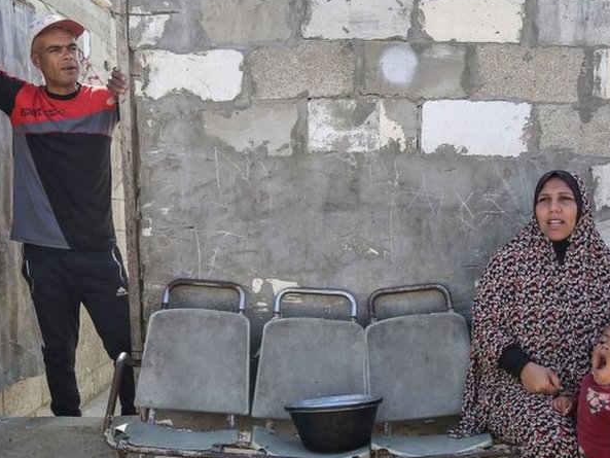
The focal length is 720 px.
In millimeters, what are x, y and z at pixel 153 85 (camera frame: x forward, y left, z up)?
(3108, 653, 618)

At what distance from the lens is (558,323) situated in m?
2.81

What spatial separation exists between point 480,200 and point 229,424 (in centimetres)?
145

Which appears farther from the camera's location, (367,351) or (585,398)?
(367,351)

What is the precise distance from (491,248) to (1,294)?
8.53ft

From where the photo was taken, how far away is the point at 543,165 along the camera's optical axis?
3.14 m

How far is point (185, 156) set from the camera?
3.13 m

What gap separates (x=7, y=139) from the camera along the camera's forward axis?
4.06m

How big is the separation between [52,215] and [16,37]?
4.59 ft

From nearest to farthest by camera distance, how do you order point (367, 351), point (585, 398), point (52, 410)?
point (585, 398) < point (367, 351) < point (52, 410)

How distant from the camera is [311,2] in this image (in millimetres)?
3068

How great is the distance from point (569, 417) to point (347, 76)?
1622 millimetres

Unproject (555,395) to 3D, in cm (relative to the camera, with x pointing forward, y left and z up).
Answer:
(268, -94, -62)

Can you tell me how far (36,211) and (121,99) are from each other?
0.73 meters

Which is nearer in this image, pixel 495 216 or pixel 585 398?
pixel 585 398

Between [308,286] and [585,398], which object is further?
[308,286]

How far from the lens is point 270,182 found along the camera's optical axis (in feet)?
10.3

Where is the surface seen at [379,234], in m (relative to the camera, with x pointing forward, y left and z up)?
(3.15, -0.33, -0.02)

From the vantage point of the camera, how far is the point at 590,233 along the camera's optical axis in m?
2.90

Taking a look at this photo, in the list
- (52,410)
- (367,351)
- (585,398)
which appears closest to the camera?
(585,398)

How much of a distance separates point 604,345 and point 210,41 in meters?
1.98

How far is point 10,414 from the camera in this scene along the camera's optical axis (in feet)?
13.3

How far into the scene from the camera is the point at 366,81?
309cm
